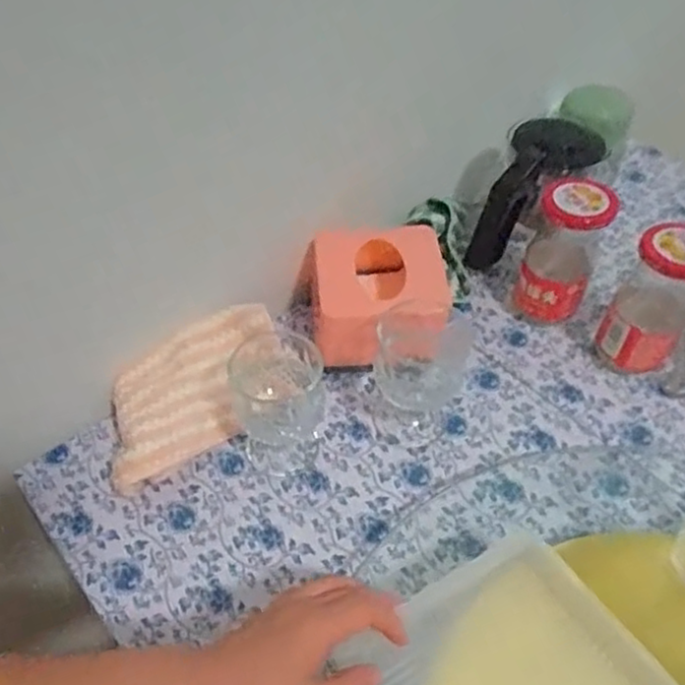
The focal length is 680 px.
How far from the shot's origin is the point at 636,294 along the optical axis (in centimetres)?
62.1

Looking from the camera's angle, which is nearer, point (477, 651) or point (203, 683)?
point (203, 683)

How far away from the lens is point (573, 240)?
0.680 meters

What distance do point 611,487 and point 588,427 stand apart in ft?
0.195

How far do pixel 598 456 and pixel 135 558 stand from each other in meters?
0.373

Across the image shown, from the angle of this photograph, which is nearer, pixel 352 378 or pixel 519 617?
pixel 519 617

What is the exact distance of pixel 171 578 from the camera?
0.478 meters

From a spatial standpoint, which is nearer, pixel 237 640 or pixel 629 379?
pixel 237 640

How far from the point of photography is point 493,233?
667mm

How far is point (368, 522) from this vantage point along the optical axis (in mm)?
515

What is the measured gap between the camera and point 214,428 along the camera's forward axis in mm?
562

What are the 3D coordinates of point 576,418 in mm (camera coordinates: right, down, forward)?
(193, 67, 589)

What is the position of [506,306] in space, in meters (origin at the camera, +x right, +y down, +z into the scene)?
(0.154, -0.030, 0.677)

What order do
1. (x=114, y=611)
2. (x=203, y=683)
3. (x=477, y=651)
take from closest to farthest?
(x=203, y=683) → (x=477, y=651) → (x=114, y=611)

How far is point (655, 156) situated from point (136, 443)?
70.4 cm

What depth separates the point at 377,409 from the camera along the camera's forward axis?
587 millimetres

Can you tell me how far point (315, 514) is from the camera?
0.517 metres

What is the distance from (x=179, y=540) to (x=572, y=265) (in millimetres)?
439

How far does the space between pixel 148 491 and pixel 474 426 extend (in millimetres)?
276

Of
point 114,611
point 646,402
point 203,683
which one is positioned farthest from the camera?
point 646,402

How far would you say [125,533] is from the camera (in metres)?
0.502

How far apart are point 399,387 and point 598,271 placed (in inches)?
11.47

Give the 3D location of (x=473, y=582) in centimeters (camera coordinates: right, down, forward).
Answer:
(8.3, 15.5, 43.3)
